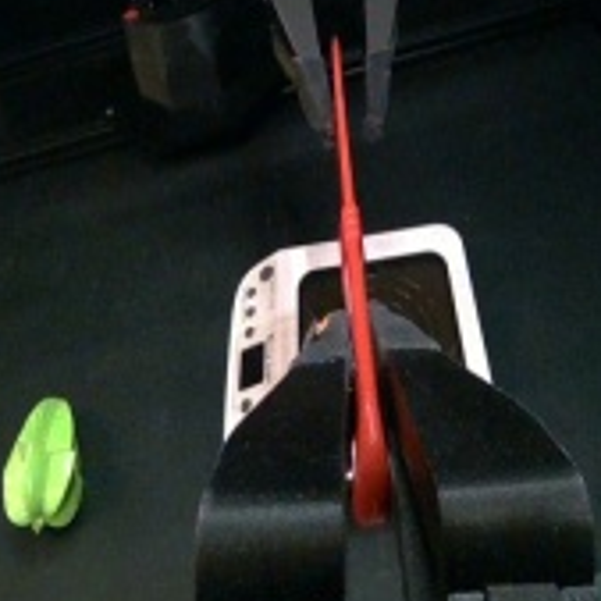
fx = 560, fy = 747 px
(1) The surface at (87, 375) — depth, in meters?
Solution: Maybe 0.471 m.
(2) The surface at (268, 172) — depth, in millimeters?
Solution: 562 mm, roughly.
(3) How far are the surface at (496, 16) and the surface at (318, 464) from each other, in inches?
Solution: Around 24.5 in.
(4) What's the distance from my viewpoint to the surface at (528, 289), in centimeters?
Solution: The depth is 43.2 cm.
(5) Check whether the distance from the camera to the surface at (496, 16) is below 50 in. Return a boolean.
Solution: true
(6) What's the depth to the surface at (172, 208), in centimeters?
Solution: Somewhere near 56.2 cm.
